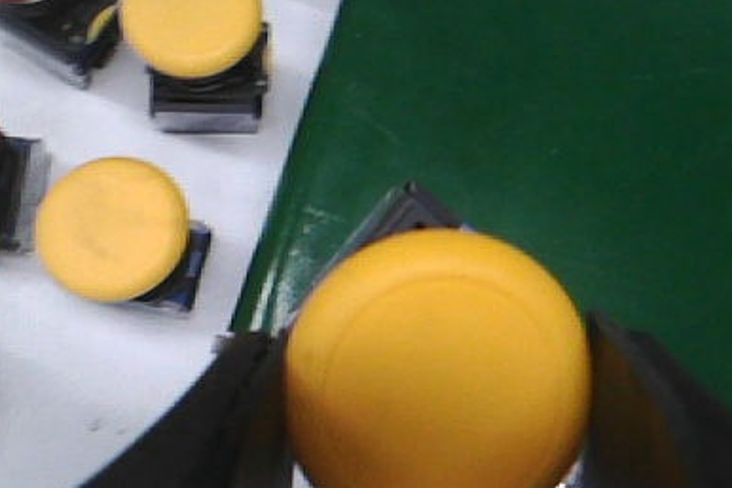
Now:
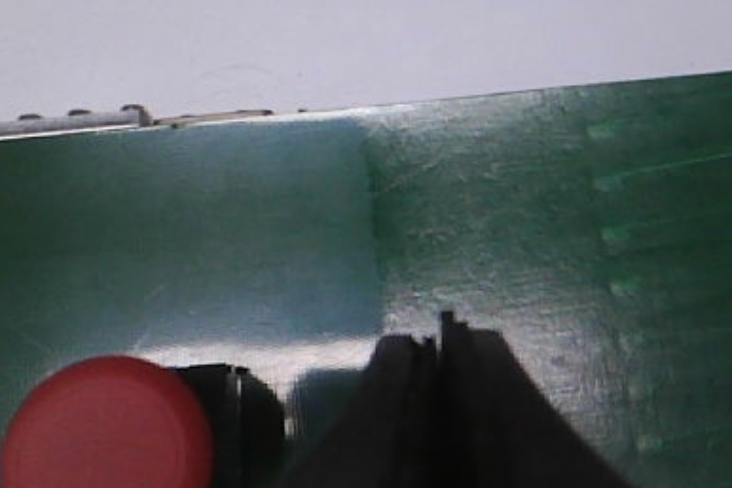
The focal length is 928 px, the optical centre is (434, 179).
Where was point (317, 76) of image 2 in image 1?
out of view
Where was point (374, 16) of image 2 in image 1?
out of view
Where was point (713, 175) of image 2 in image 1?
out of view
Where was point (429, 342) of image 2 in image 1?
on the gripper
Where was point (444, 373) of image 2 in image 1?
on the gripper
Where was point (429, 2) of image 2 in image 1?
out of view
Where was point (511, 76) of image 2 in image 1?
out of view
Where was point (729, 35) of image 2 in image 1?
out of view
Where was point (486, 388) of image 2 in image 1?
on the gripper
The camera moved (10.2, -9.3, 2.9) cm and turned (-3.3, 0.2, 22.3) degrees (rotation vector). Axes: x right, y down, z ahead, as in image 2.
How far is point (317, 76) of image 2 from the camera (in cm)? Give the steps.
Match in image 1: out of view, so can't triangulate
Depth ≈ 33.4 cm
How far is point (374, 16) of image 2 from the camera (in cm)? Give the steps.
Match in image 1: out of view, so can't triangulate
Depth ≈ 34.0 cm
